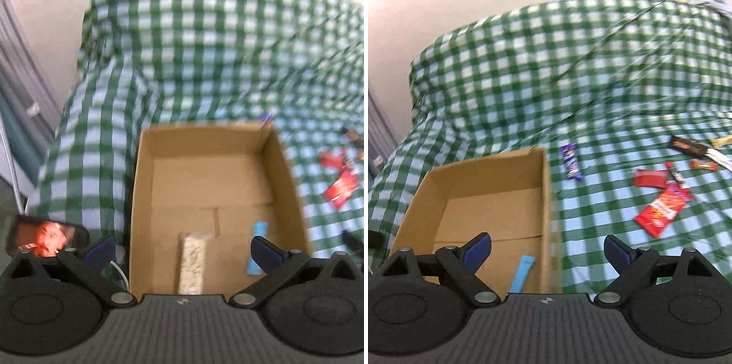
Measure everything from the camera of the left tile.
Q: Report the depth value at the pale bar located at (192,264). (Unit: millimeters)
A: 337
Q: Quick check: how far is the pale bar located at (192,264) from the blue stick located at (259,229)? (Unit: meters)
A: 0.152
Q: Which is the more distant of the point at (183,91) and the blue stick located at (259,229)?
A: point at (183,91)
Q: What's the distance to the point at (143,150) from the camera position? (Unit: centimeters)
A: 40.4
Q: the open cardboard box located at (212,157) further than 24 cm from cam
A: Yep
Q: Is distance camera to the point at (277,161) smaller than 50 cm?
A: Yep
